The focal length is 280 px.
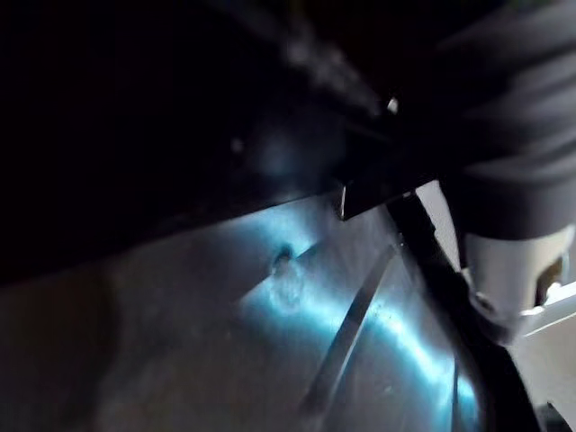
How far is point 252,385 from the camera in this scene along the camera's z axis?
2.46 inches

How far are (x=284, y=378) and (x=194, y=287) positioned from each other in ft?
0.104

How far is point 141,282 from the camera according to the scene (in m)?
0.053

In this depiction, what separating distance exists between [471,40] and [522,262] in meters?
0.148

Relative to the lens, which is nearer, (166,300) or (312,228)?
(166,300)

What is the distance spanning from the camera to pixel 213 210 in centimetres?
7.0

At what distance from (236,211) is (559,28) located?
117mm

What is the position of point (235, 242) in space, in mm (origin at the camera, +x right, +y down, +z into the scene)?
(-15, 3, 72)

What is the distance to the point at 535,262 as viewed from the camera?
170 mm

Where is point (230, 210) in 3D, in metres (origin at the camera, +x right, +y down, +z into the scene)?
(-0.017, -0.006, 0.074)

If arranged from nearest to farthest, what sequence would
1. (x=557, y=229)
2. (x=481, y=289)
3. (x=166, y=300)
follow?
(x=166, y=300) → (x=557, y=229) → (x=481, y=289)

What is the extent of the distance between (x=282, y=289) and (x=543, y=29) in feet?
0.320

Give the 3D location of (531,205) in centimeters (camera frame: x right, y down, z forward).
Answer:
(9.0, -1.0, 10.8)

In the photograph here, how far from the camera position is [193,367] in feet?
0.181

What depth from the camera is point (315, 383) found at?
0.244 feet

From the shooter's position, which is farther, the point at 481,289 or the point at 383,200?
the point at 481,289

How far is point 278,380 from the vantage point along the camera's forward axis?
0.222 feet

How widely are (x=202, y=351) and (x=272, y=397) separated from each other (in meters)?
0.021

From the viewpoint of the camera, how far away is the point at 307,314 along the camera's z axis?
8.1 cm

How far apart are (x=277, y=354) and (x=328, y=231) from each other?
4.8 centimetres

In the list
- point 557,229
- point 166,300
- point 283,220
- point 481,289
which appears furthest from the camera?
point 481,289

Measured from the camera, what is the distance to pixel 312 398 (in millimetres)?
72
